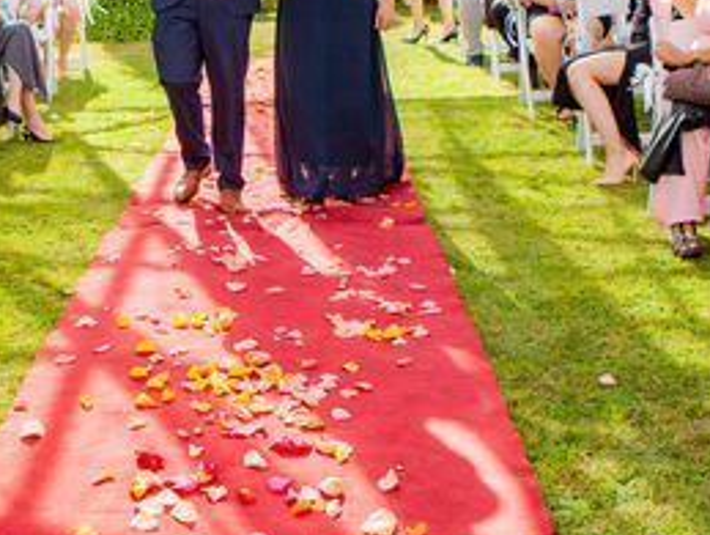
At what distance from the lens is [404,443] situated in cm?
430

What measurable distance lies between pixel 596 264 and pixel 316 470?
2.53 metres

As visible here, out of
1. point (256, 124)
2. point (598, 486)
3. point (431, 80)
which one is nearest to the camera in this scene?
point (598, 486)

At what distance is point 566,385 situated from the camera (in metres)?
4.80

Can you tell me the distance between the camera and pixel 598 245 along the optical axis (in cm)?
650

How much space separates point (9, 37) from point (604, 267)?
4.65 meters

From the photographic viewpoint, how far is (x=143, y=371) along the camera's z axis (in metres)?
4.79

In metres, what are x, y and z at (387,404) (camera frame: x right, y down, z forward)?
(0.11, 0.47, 4.60)

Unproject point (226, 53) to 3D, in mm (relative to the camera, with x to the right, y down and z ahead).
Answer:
(-699, -1163, 6933)

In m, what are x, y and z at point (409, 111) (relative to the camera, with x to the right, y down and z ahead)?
(0.42, -1.20, 9.94)

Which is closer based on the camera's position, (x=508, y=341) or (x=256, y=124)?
(x=508, y=341)

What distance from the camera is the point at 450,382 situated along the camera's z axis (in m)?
4.81

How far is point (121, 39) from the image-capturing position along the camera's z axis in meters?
14.3

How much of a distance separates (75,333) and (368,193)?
8.51ft

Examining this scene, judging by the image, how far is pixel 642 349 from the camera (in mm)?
5134

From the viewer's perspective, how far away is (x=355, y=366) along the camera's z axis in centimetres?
492

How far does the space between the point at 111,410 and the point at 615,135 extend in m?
4.21

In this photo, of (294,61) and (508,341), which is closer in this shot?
(508,341)

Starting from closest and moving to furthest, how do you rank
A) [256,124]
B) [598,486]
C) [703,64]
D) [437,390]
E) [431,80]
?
[598,486] → [437,390] → [703,64] → [256,124] → [431,80]

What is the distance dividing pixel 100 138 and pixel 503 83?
3.70 meters

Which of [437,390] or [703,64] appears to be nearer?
[437,390]

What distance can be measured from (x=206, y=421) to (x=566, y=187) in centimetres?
380

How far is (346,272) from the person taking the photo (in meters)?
6.08
